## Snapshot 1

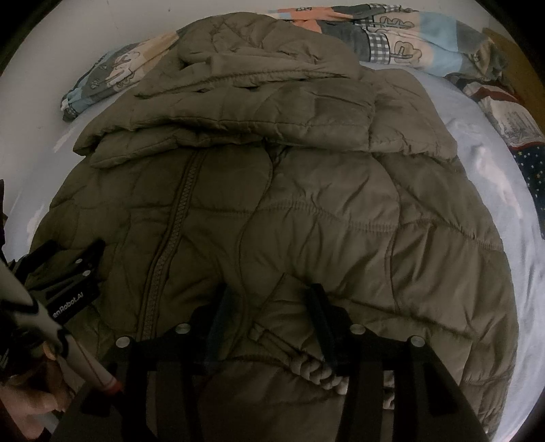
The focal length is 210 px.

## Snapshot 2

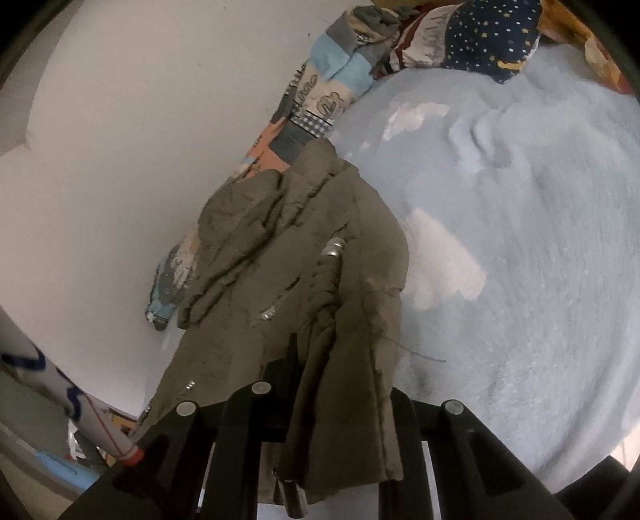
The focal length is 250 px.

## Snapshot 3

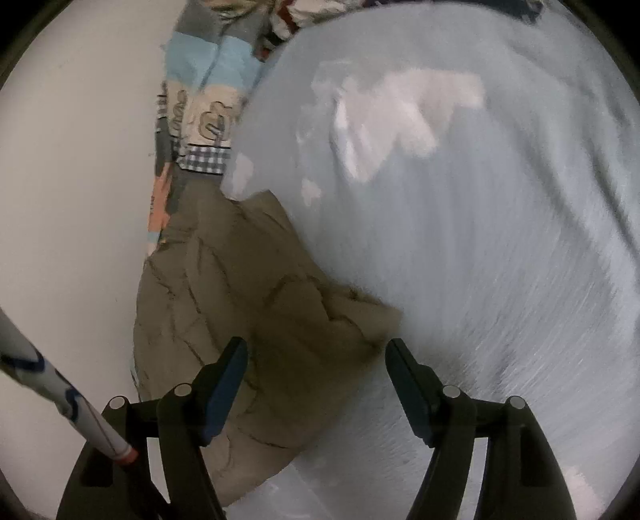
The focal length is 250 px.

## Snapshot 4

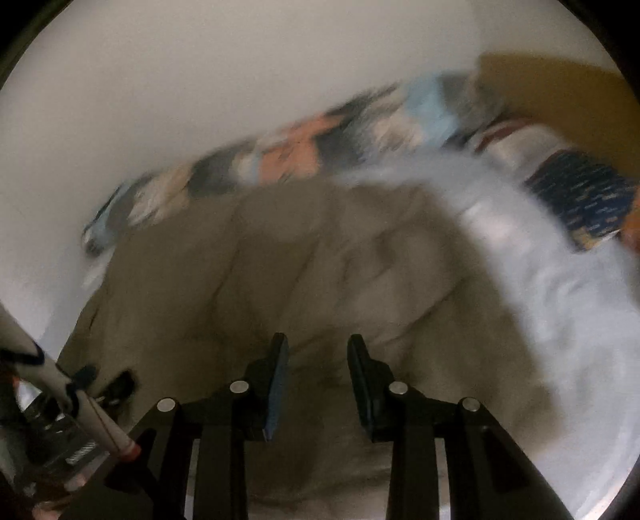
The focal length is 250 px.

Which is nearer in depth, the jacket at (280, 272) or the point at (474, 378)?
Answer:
The point at (474, 378) is closest.
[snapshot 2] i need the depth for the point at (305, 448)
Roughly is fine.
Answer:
About 6 centimetres.
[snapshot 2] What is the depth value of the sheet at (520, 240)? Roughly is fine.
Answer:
12 centimetres.
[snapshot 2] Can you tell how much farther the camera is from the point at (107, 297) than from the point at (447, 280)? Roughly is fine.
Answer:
Around 78 centimetres, I think.
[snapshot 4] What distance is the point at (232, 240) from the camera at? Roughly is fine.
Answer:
I'd say 21 centimetres.
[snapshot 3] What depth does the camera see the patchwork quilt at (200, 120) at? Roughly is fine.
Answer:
Looks like 39 centimetres.
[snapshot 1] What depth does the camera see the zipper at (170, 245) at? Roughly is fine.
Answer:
13 centimetres, roughly.
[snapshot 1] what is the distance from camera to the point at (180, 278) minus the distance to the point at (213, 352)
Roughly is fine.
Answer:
4 centimetres.
